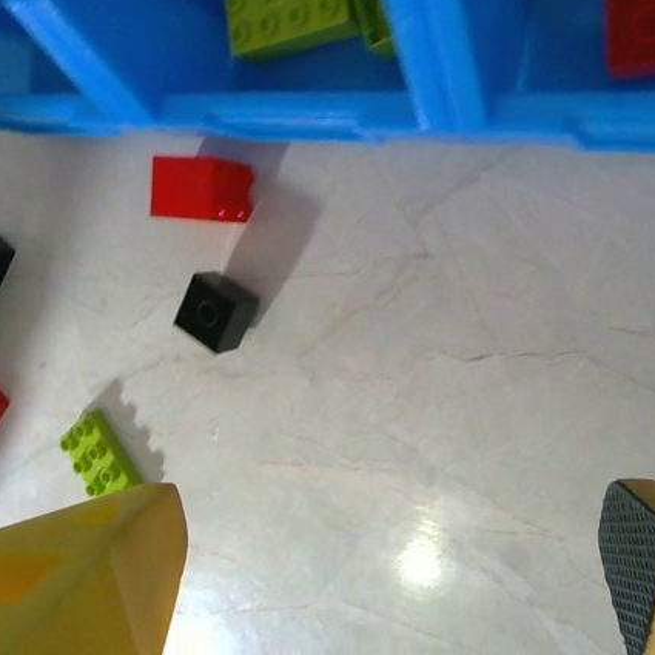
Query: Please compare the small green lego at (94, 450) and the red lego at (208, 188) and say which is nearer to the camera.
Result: The red lego.
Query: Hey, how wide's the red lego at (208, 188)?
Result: 3.0 cm.
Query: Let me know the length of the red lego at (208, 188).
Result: 4.8 cm.
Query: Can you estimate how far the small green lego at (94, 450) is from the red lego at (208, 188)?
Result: 18.2 cm.
